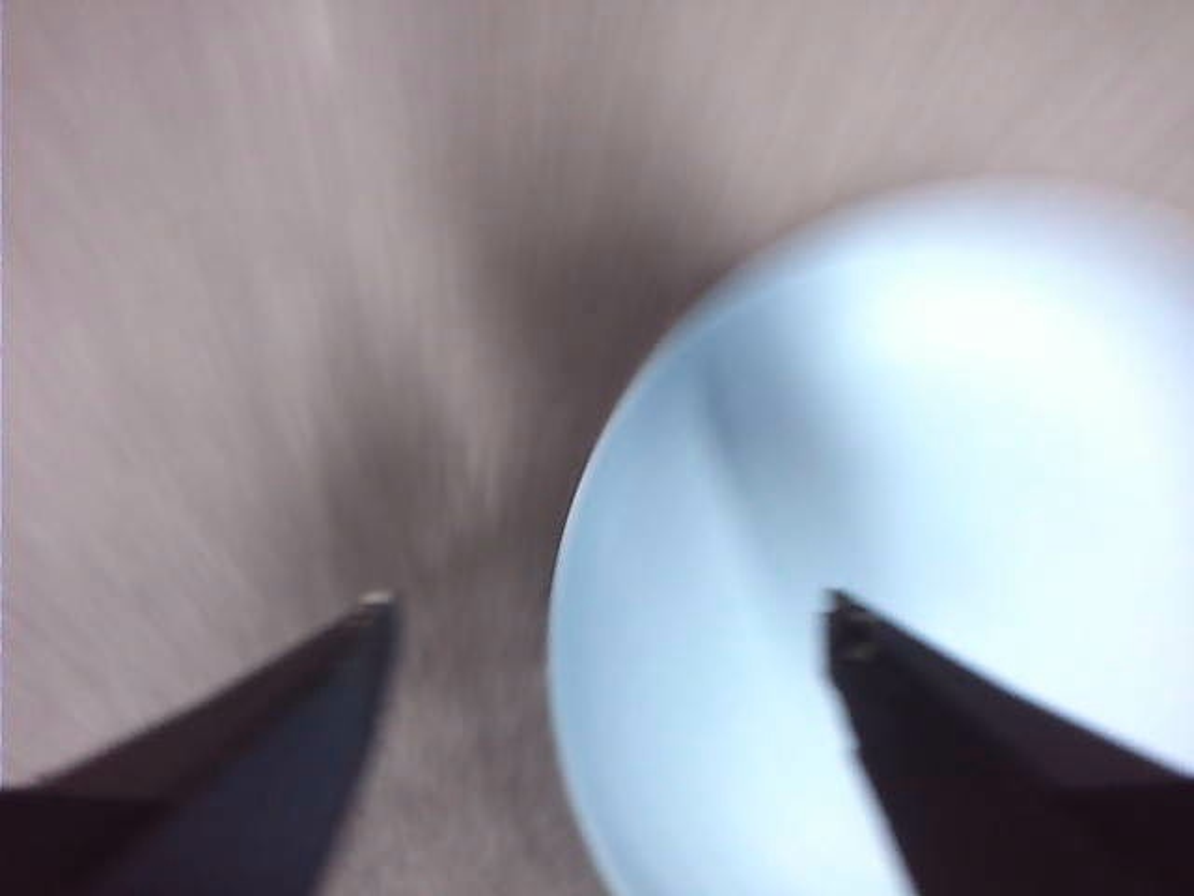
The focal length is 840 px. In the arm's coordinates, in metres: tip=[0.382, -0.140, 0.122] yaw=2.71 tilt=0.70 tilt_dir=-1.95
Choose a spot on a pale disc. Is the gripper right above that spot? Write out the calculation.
Pale disc: pixel (896, 542)
Where the gripper would land: (630, 678)
Error right in the picture ≈ 0.076 m
Error up in the picture ≈ 0.036 m
Picture right, in the arm's axes = (cos(yaw), sin(yaw)) = (cos(2.71), sin(2.71)) = (-0.908, 0.418)
Picture up, in the arm's axes = (-sin(yaw), cos(yaw)) = (-0.418, -0.908)
Move = error right × picture right + error up × picture up = 0.076 × (-0.908, 0.418) + 0.036 × (-0.418, -0.908) = (-0.084, -0.001) m
New position = tip + move = (0.382, -0.140) + (-0.084, -0.001) = (0.298, -0.141) m
Distance to move = √((-0.084)² + (-0.001)²) = 0.084 m
Lined up (within 0.02 m)? 0.084 ≥ 0.02, so no
